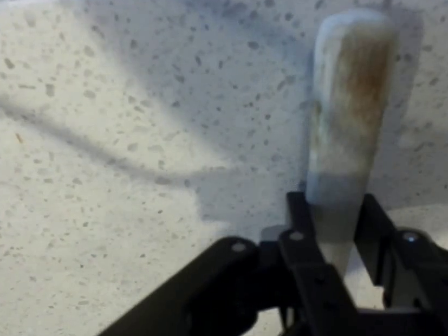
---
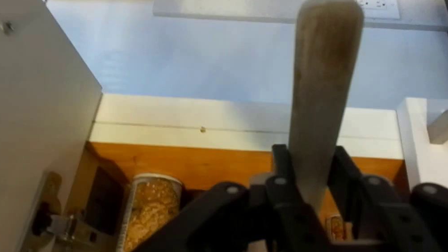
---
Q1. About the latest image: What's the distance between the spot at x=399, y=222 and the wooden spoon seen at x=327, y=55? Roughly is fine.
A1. ~6cm

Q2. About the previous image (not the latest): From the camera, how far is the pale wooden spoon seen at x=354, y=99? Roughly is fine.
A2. Close to 12cm.

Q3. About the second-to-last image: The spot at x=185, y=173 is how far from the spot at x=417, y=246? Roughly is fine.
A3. Best guess: 9cm.

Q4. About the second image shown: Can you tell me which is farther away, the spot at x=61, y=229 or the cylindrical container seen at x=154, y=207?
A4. The cylindrical container seen at x=154, y=207, by depth.

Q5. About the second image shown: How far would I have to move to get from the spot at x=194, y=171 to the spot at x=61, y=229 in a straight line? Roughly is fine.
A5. Looks like 14cm.

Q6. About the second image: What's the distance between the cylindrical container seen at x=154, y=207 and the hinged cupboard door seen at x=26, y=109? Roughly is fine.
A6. Best guess: 17cm.

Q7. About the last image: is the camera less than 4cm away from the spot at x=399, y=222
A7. no

